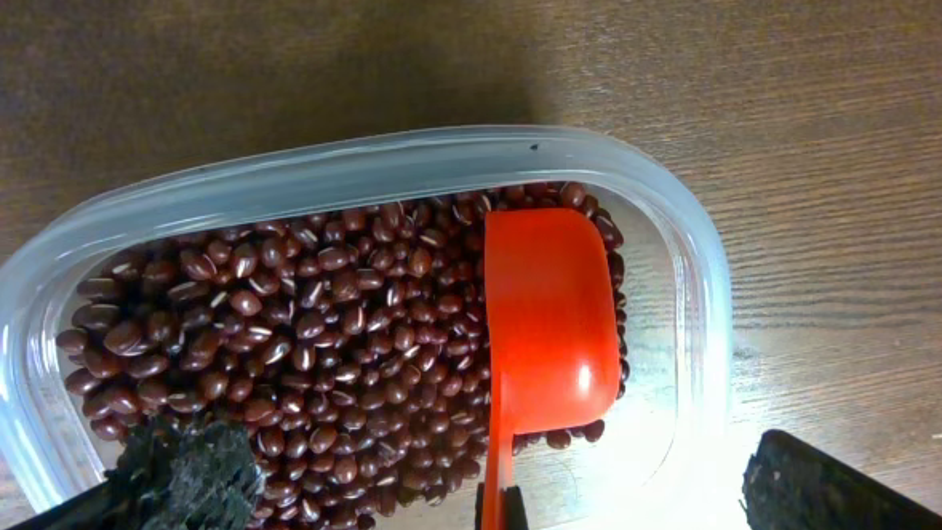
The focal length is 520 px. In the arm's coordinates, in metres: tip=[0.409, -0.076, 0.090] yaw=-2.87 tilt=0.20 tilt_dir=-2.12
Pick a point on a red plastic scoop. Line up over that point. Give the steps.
Red plastic scoop: pixel (573, 353)
Going straight down, the gripper lands at: (480, 332)
Error right in the picture ≈ 0.020 m
Error up in the picture ≈ 0.004 m
Picture right, in the arm's axes = (cos(yaw), sin(yaw)) = (cos(-2.87), sin(-2.87)) = (-0.963, -0.268)
Picture up, in the arm's axes = (-sin(yaw), cos(yaw)) = (0.268, -0.963)
Move = error right × picture right + error up × picture up = 0.020 × (-0.963, -0.268) + 0.004 × (0.268, -0.963) = (-0.018, -0.009) m
Goal = tip + move = (0.409, -0.076) + (-0.018, -0.009) = (0.391, -0.085) m
Distance to move = √((-0.018)² + (-0.009)²) = 0.02012 m
Lined up before the move (within 0.02 m)? 0.02012 ≥ 0.02, so no
